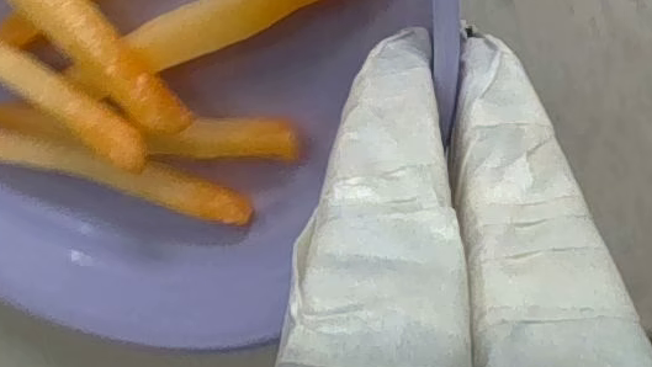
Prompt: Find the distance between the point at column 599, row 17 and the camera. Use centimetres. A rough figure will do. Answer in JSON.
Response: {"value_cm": 19}

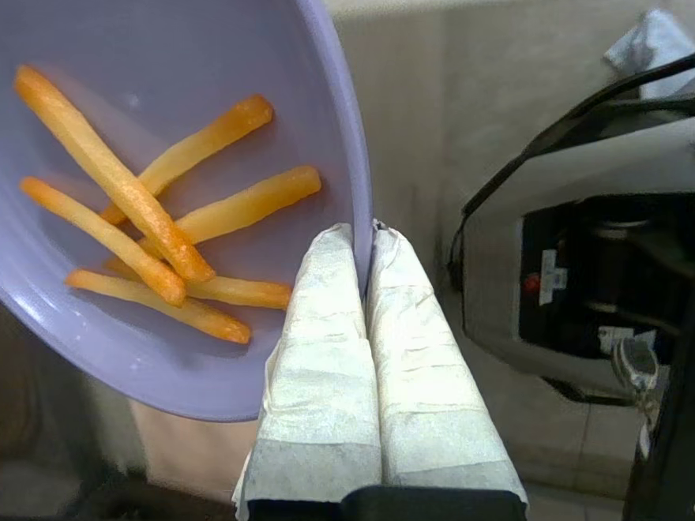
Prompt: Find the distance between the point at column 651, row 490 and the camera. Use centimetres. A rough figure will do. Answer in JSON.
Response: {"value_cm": 35}

